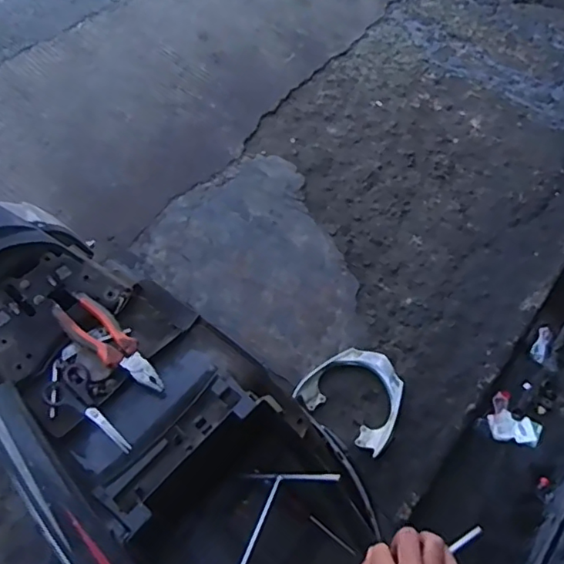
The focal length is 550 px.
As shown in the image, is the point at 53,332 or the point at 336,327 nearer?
the point at 53,332

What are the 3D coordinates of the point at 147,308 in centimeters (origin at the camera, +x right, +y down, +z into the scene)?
(-19.2, 3.8, 78.1)

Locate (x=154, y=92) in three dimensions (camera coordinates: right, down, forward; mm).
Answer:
(-454, -677, 1948)

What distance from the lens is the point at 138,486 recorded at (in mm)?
673

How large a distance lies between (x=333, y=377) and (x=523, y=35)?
1.664m

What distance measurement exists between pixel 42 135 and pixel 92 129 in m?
0.164

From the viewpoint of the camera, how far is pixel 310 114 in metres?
1.951

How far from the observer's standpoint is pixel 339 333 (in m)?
1.523

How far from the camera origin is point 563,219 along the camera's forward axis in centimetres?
173.0

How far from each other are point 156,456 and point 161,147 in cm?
136.0

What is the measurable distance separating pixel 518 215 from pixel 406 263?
411 mm

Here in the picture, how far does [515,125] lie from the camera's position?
1.951 meters

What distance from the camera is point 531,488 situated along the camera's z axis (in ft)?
4.464

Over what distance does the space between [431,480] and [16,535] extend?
995mm

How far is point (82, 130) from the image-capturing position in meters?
1.873

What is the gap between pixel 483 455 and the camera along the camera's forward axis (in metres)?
1.406

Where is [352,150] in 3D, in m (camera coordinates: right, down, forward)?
(0.243, -0.452, 1.881)

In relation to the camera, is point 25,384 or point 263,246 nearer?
point 25,384

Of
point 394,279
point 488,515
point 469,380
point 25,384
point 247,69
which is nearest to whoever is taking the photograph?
point 25,384

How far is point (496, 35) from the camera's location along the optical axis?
2.183 meters

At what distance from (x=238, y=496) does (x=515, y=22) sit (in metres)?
2.242

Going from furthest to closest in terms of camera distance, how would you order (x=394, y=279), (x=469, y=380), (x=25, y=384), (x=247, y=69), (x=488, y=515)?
(x=247, y=69)
(x=394, y=279)
(x=469, y=380)
(x=488, y=515)
(x=25, y=384)

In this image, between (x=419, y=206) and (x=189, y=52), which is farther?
(x=189, y=52)
